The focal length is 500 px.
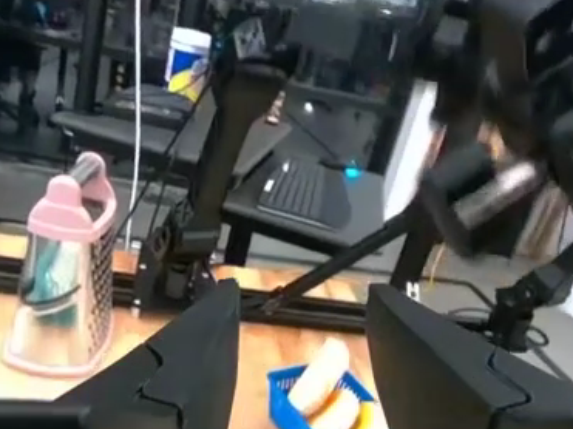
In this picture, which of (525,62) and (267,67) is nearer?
(525,62)

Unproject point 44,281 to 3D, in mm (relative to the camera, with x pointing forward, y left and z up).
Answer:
(553, 278, -77)

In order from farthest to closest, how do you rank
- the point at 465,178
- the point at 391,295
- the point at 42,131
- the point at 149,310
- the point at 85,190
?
the point at 42,131 > the point at 149,310 > the point at 85,190 > the point at 465,178 > the point at 391,295

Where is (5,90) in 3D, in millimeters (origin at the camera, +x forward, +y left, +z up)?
(3283, 1922, 849)

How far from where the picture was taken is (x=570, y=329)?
125.91 inches

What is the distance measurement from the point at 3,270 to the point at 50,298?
0.232m

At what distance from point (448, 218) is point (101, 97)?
42.14 inches

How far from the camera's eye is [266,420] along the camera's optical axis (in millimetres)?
616

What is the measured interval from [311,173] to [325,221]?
0.353 m

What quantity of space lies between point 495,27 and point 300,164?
118.9 cm

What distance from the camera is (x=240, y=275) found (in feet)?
3.035

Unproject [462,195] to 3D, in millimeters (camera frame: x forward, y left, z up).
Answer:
(257, -88, 10)

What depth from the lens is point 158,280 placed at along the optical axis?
2.494 feet

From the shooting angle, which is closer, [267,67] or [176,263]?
[267,67]

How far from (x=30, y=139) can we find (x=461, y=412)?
149.10 inches

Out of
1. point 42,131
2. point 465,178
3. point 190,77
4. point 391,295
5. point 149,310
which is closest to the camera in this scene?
point 391,295

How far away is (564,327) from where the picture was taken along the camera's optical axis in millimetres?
3197

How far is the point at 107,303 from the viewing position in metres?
0.644

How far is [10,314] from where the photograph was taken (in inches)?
26.11

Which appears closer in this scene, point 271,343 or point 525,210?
point 525,210

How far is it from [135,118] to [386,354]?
113.7cm

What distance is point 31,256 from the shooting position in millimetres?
551

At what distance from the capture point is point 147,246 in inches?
33.06
